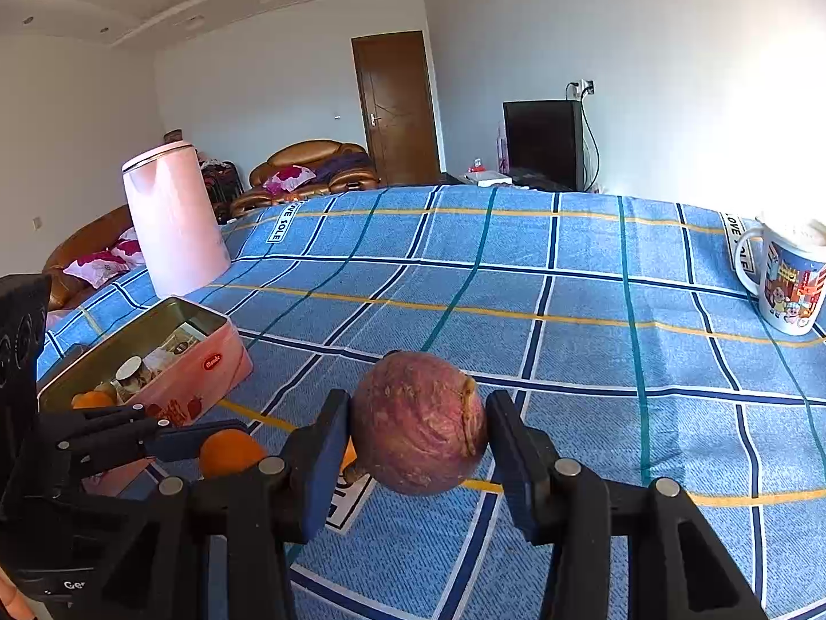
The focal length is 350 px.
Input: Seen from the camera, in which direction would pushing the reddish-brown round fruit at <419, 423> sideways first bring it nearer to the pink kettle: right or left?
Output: left
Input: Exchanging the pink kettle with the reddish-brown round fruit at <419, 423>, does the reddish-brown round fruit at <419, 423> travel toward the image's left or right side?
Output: left
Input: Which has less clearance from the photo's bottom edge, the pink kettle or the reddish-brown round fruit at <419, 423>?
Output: the reddish-brown round fruit
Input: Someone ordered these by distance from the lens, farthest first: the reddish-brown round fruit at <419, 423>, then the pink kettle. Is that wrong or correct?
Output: wrong
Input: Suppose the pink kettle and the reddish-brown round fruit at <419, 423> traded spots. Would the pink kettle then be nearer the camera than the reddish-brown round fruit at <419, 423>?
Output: yes
